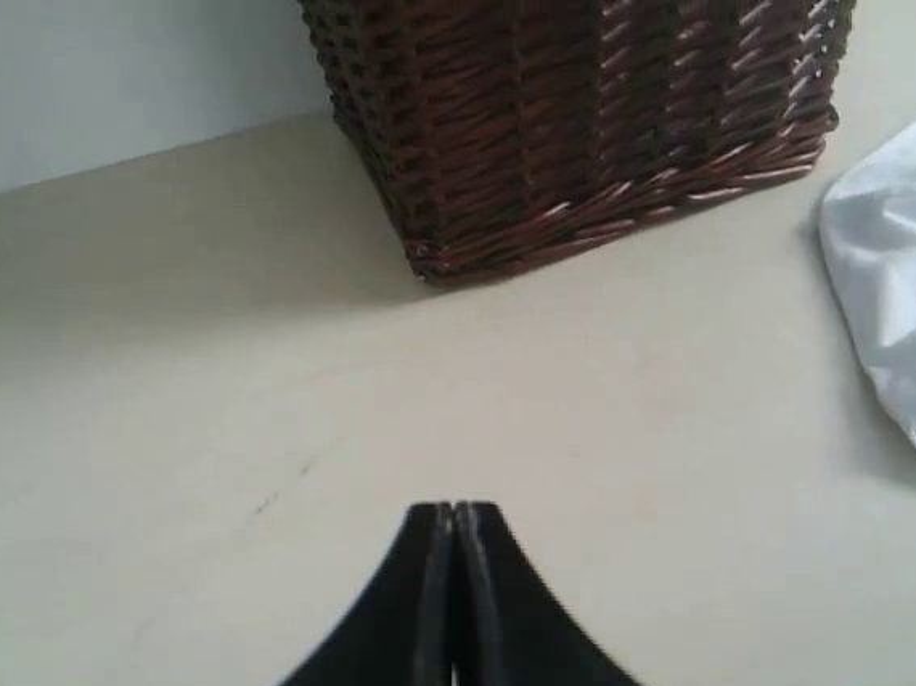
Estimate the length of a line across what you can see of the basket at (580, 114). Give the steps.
Actual size: about 30.1 cm
Opposite edges: (352, 143), (825, 143)
Size in the image = 825 - 352 = 473 px
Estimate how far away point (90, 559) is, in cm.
36.9
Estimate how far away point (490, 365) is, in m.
0.42
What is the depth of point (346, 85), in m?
0.49
